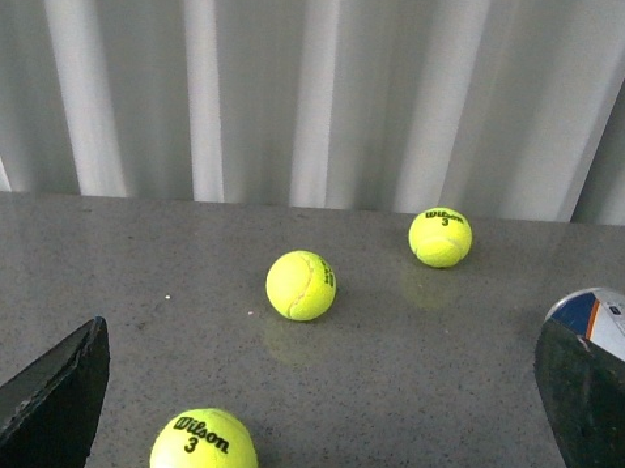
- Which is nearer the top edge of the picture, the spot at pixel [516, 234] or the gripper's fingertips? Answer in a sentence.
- The spot at pixel [516, 234] is closer to the top edge than the gripper's fingertips.
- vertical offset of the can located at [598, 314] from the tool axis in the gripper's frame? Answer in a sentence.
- The gripper's vertical error to the can located at [598, 314], expressed in its own frame, is 7.4 inches down.
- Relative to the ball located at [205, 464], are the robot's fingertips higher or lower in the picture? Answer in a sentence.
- The robot's fingertips are higher in the picture.
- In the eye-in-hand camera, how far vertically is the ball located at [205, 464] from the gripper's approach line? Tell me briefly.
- 8.0 inches down.
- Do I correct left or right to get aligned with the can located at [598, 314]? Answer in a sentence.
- That's right.
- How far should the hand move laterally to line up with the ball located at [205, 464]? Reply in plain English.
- 1.8 inches left to line up with the ball located at [205, 464].
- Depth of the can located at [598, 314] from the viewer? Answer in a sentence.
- I'd estimate 15.8 inches.
